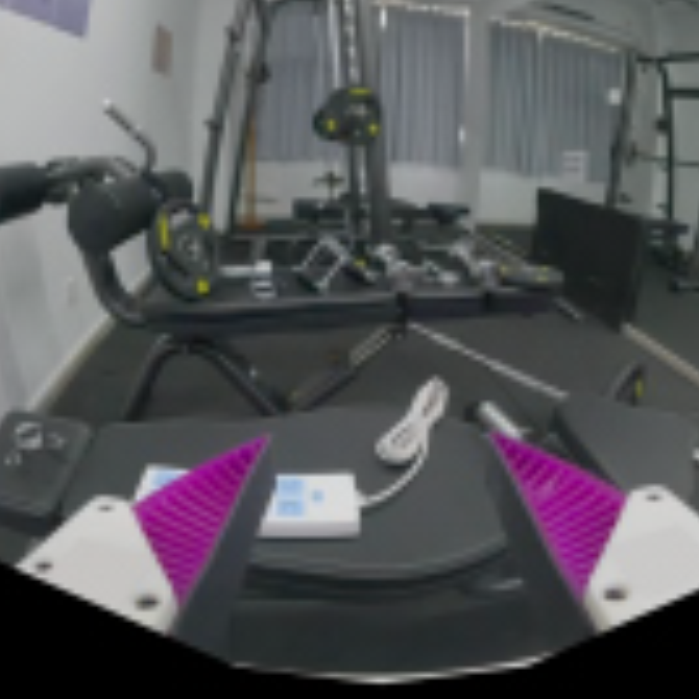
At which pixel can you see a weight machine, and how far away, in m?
column 310, row 65, 4.0 meters
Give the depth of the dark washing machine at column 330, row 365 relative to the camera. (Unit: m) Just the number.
dark washing machine not visible
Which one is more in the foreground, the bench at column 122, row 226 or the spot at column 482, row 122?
bench at column 122, row 226
